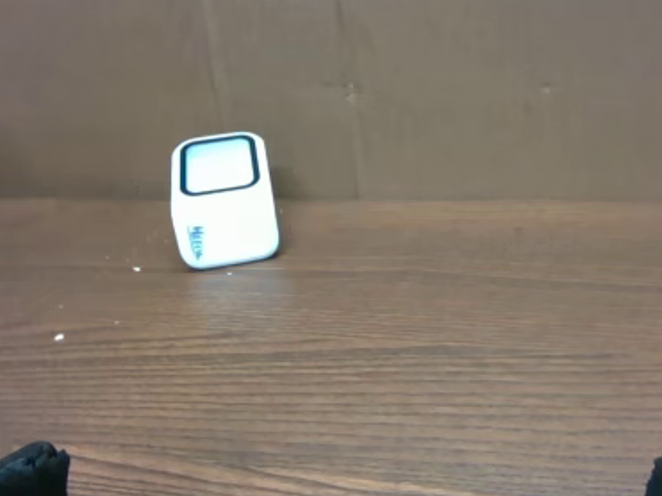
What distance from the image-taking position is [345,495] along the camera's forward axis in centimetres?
29.5

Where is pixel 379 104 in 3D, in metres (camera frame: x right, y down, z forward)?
(0.050, -0.146, 0.593)

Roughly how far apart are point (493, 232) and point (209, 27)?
0.355 meters

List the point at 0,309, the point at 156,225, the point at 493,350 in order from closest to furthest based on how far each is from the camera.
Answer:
the point at 493,350, the point at 0,309, the point at 156,225

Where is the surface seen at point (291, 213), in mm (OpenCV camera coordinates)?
(-41, -37, 632)

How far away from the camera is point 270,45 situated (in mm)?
597

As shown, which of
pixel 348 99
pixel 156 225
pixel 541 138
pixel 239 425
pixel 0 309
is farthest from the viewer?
pixel 156 225

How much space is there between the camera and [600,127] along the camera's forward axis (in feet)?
1.772

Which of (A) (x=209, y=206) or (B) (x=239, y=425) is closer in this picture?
(B) (x=239, y=425)

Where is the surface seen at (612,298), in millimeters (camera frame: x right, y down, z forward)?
(211, 38, 418)

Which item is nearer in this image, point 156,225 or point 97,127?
point 156,225

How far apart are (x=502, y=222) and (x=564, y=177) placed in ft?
0.284

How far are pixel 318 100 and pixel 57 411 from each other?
1.248 ft

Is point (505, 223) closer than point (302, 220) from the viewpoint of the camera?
Yes

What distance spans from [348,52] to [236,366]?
337 mm

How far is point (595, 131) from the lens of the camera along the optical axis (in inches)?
21.36

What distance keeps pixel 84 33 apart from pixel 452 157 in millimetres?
419

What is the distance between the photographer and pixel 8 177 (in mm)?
775

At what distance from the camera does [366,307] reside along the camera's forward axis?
44.8 cm

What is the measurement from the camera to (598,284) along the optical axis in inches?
17.20

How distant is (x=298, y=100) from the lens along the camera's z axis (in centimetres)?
61.5

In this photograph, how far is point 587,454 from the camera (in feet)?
0.971

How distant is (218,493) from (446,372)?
0.513 feet
